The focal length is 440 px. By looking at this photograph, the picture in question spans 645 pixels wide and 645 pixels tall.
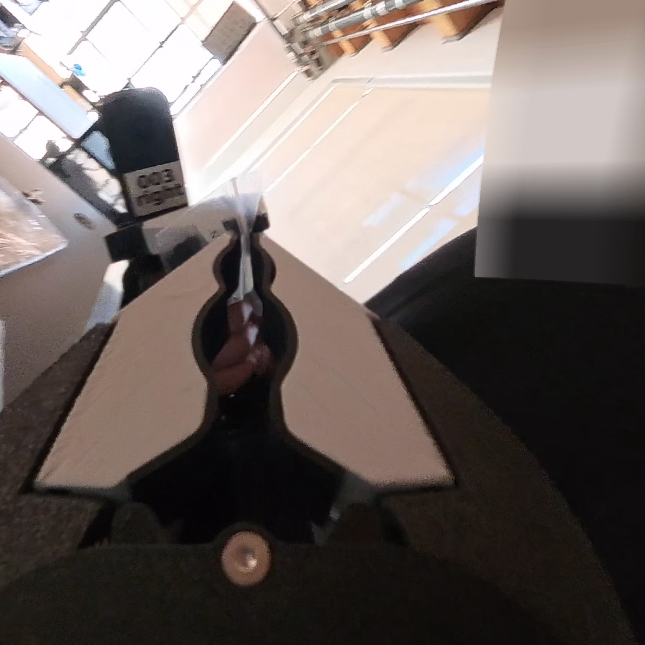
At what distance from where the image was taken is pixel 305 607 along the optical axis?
51 mm

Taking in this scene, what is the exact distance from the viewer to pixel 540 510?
0.227ft

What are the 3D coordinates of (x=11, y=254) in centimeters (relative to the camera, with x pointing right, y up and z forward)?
(-32.0, 6.9, 39.9)

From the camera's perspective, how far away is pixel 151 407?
0.240 ft

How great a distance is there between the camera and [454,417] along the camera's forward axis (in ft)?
0.26

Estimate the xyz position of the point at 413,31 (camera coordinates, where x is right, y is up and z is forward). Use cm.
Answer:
(89.7, 294.2, 431.6)

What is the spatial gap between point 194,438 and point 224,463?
10.12 inches

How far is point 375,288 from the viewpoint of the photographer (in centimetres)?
250.5

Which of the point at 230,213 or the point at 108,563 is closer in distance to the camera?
the point at 108,563

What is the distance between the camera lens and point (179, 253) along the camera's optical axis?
17.5 centimetres

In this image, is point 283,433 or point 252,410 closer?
point 283,433

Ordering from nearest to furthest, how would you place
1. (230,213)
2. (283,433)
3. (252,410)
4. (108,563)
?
(108,563), (283,433), (230,213), (252,410)

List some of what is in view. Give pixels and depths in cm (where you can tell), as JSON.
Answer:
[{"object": "dark garment", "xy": [611, 488], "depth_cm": 20.6}, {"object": "grey tabletop", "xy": [48, 296], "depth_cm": 41.2}, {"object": "small clear plastic bag", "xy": [246, 206]}]

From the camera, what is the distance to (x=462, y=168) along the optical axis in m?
2.58

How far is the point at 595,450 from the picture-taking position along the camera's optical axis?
21.6 centimetres

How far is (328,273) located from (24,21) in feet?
10.69

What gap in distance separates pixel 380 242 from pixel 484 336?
2.49 m
